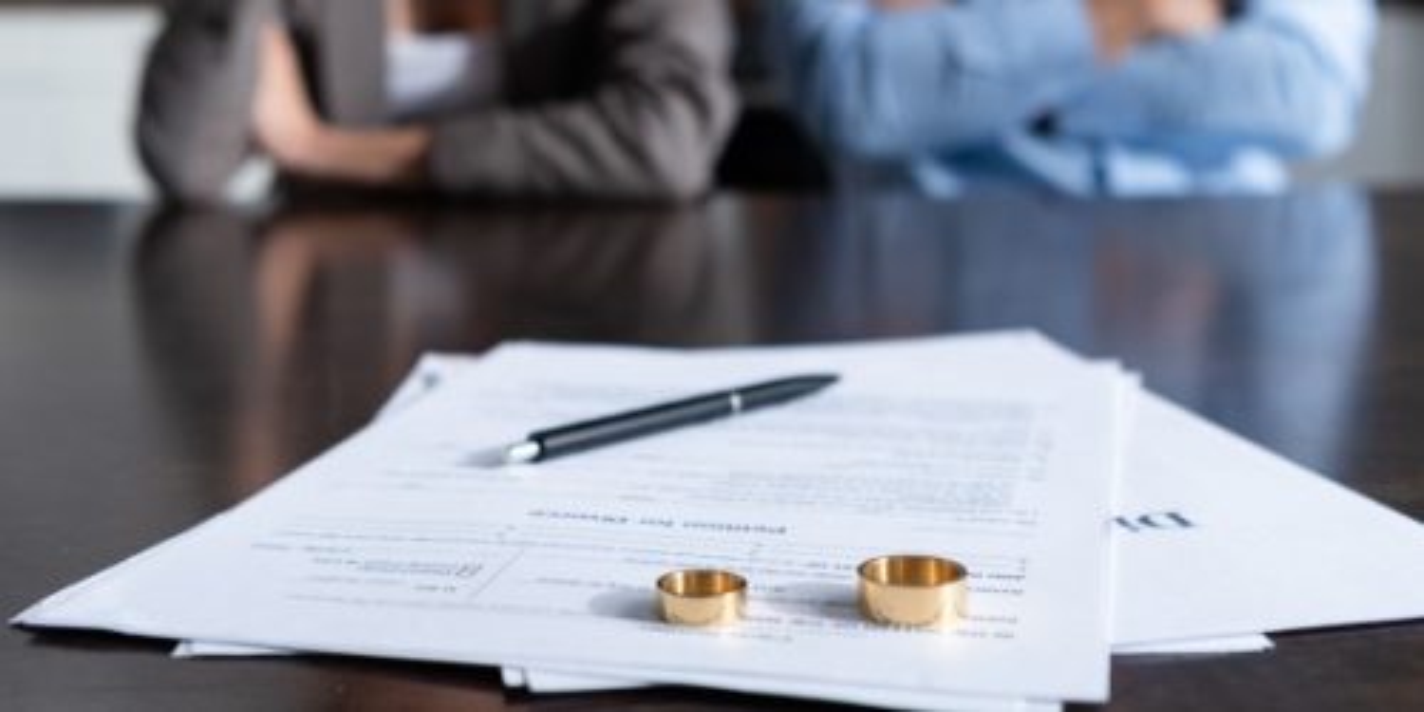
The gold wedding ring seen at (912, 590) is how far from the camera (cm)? From where the picture was taken, the gold wedding ring seen at (912, 590) is about 55.9 cm away.
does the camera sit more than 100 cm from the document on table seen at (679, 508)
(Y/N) N
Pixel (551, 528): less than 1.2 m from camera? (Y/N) Y
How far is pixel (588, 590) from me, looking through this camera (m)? Pixel (588, 590) is at a depth of 0.585 m.
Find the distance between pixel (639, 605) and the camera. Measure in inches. Measured from the camera, pixel (639, 605) is 22.7 in away.
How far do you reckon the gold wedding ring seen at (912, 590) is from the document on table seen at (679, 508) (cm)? The distance separating the gold wedding ring seen at (912, 590) and the document on table seen at (679, 508) is roughly 9.9 cm.
